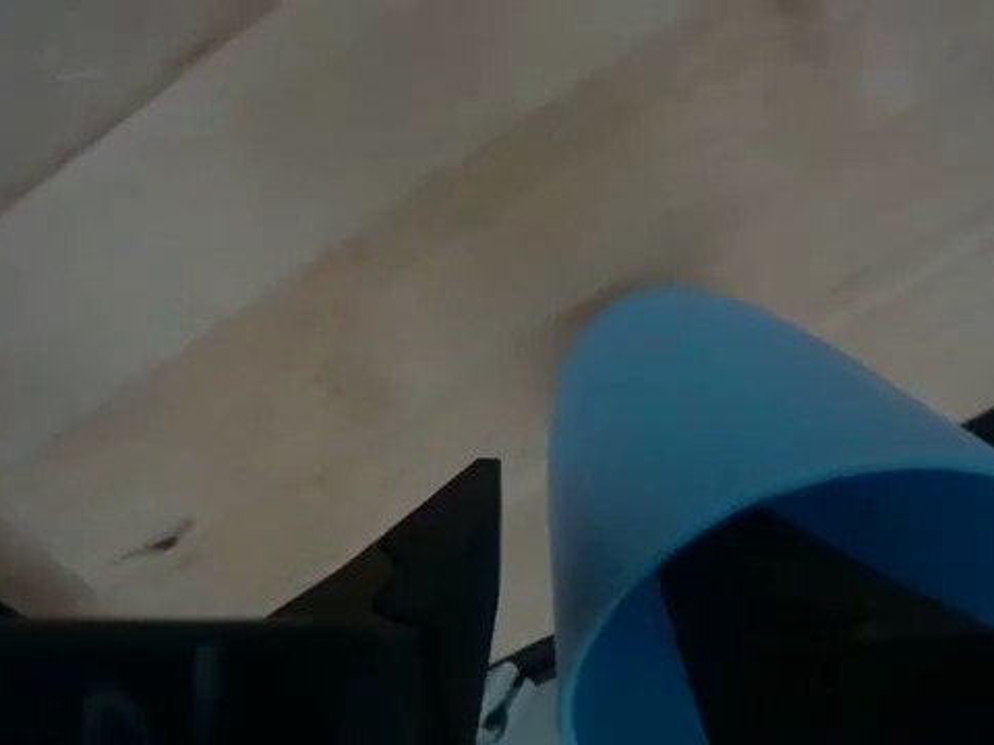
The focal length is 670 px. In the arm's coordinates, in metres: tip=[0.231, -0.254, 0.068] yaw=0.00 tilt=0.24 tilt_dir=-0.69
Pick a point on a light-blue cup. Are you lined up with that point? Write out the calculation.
Light-blue cup: pixel (858, 456)
Where the gripper would land: (578, 496)
Gap right in the image ~ 0.030 m
Gap up in the image ~ 0.020 m
Image right, in the arm's axes = (cos(yaw), sin(yaw)) = (cos(0.00), sin(0.00)) = (1.000, 0.000)
Image up, in the arm's axes = (-sin(yaw), cos(yaw)) = (0.000, 1.000)
Move = gap right * image right + gap up * image up = 0.030 * (1.000, 0.000) + 0.020 * (0.000, 1.000) = (0.030, 0.020) m
New position = tip + move = (0.231, -0.254) + (0.030, 0.020) = (0.261, -0.234) m
Length of the move = sqrt(0.030**2 + 0.020**2) = 0.036 m
Lined up (within 0.02 m)? 0.036 >= 0.02, so no
